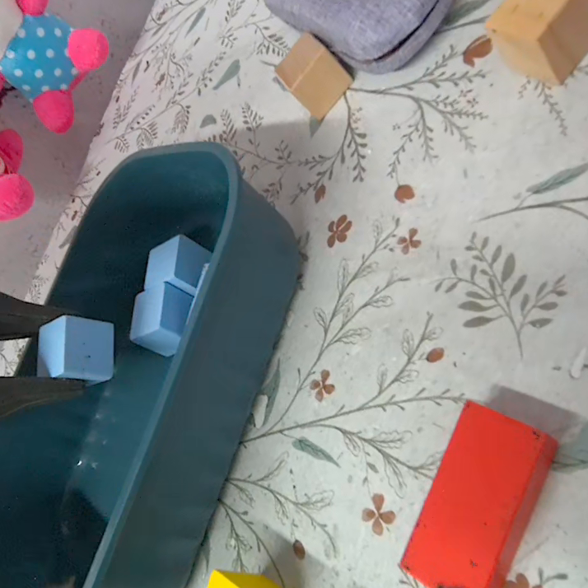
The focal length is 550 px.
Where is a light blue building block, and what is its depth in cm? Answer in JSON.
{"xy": [72, 340], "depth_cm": 28.1}
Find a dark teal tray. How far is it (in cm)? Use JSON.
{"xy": [105, 470], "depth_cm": 36.6}
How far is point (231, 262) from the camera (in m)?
0.252
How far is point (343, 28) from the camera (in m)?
0.295
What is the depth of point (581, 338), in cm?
19.4
